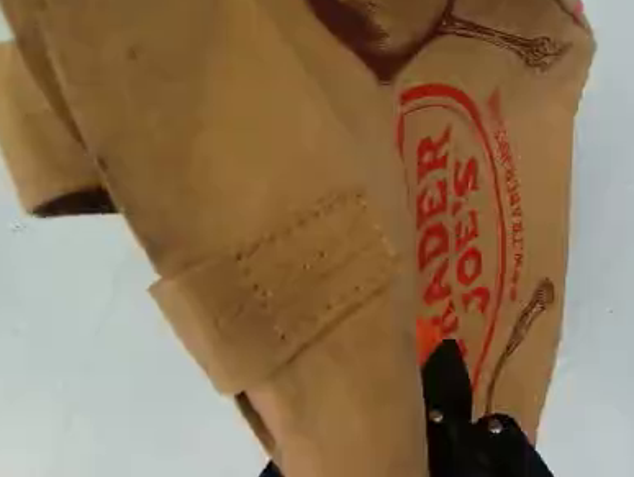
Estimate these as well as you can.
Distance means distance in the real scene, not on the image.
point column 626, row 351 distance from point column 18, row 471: 0.76 m
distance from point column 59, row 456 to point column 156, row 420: 0.17 m
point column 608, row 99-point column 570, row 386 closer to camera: point column 608, row 99
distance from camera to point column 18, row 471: 0.59 m
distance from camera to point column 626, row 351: 0.31 m
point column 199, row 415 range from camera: 0.47 m
